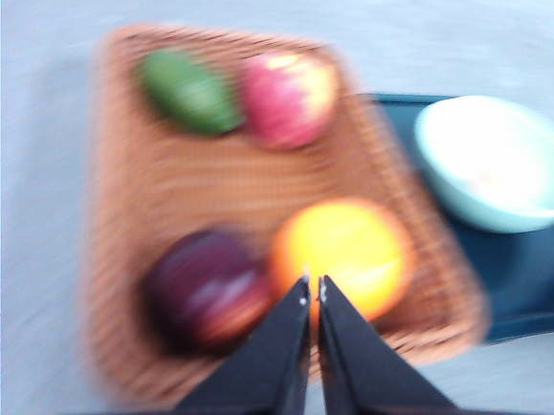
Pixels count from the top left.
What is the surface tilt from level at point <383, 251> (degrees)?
Approx. 15°.
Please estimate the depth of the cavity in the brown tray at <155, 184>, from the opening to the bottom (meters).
Approx. 0.056m.
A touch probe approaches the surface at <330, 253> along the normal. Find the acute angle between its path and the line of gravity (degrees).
Approx. 15°.
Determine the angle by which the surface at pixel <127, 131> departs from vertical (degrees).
Approx. 25°.
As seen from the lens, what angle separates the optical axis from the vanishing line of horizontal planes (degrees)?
Approx. 50°.
